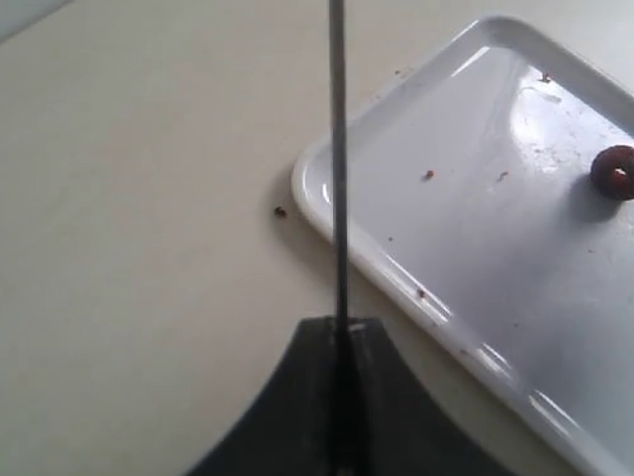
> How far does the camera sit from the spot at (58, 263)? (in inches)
11.1
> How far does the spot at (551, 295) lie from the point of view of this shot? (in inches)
11.7
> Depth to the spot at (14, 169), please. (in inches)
11.9
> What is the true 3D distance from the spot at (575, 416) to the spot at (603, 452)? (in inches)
0.7
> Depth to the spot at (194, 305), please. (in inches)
11.0
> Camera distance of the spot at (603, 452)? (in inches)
10.5
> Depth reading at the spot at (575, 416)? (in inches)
10.7
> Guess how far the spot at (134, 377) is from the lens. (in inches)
10.3
